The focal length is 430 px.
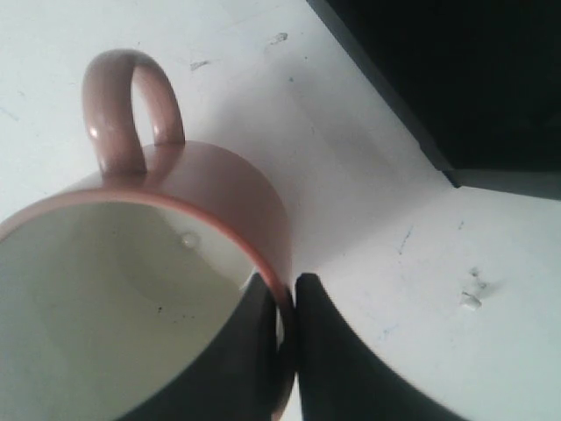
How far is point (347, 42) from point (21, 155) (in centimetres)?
15.8

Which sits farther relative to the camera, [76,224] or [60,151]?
[60,151]

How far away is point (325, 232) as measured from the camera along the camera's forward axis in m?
0.194

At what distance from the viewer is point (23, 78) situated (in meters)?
0.203

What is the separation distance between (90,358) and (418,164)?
0.146 meters

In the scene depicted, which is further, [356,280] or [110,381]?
[356,280]

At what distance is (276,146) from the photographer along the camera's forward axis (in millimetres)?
195

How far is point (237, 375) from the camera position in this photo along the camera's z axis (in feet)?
0.232

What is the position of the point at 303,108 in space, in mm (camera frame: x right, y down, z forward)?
(11, -37, 193)

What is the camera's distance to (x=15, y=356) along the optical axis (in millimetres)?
118

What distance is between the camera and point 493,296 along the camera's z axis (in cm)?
18.8

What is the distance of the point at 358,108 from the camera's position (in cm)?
19.1

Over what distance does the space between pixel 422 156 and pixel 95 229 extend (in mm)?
135

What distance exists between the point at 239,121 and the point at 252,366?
0.448ft

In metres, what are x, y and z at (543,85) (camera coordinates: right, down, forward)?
(0.108, -0.043, 0.179)

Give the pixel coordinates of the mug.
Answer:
(219, 189)

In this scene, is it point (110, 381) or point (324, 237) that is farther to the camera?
point (324, 237)

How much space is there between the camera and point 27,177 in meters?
0.204
